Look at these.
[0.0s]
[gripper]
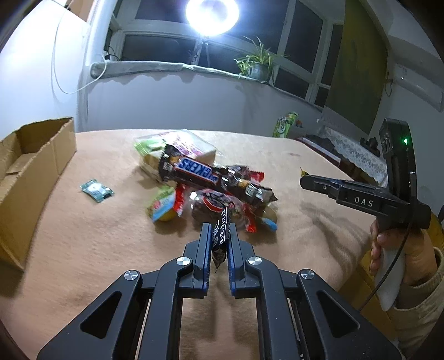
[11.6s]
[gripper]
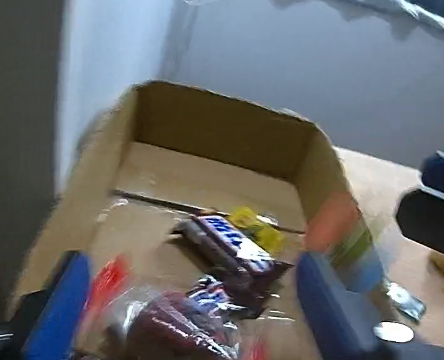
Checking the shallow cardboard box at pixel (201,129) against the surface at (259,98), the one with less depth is the shallow cardboard box at pixel (201,129).
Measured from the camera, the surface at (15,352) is 6.6 cm away.
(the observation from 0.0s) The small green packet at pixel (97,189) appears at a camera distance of 16.6 cm.
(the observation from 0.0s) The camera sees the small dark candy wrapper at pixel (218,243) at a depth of 10.0 cm.
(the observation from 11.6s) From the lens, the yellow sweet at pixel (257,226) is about 26.8 cm away.
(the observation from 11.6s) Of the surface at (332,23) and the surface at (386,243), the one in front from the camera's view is the surface at (386,243).
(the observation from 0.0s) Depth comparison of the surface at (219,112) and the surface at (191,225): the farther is the surface at (219,112).
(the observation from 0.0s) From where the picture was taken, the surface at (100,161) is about 22.0 cm away.
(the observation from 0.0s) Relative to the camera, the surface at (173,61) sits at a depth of 116.2 cm.
